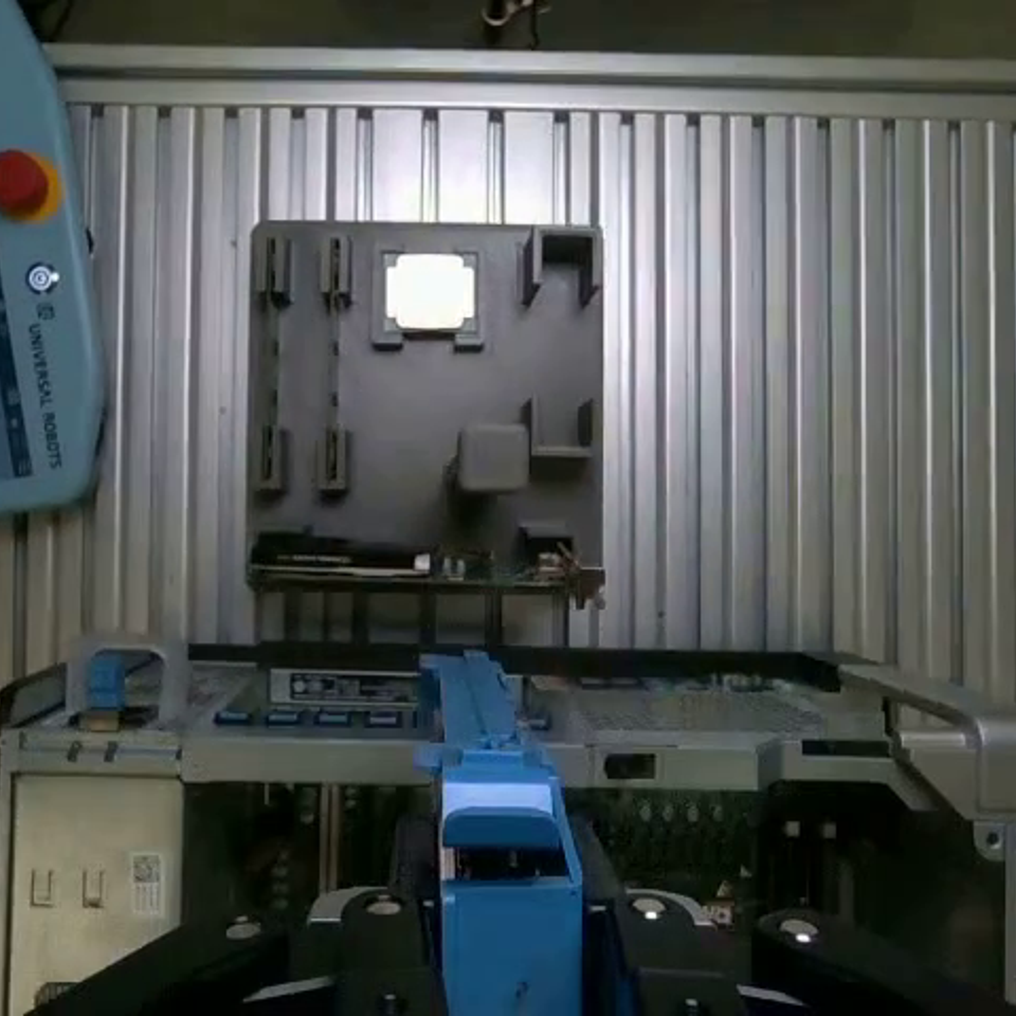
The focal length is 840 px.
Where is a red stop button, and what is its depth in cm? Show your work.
Position in the image: (13, 178)
Endpoints: (17, 151), (17, 216)
Span in pixels = 216 - 151 = 65 px
True span: about 3.3 cm
Depth = focal length * true span / span in pixels = 840 * 3.3 / 65 = 42.6 cm
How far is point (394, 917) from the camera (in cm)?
9.6
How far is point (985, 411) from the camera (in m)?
0.495
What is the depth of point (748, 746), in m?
0.324
